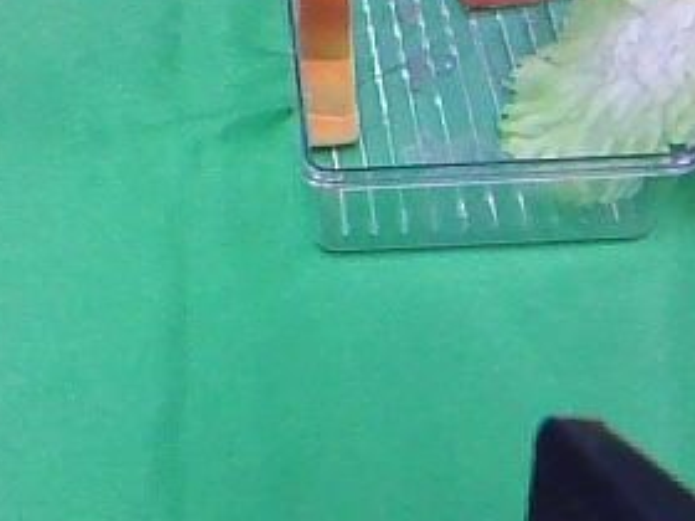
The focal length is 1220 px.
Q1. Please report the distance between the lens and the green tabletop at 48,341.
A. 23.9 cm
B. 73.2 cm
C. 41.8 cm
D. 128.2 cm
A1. C

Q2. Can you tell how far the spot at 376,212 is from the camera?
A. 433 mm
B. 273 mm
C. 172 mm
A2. A

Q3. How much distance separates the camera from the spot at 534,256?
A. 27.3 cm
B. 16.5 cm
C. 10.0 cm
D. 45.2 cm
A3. D

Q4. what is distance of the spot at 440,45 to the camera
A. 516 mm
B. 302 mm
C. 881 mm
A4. A

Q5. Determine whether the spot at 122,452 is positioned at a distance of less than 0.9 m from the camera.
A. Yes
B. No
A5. A

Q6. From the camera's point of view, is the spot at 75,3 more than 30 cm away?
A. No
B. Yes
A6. B

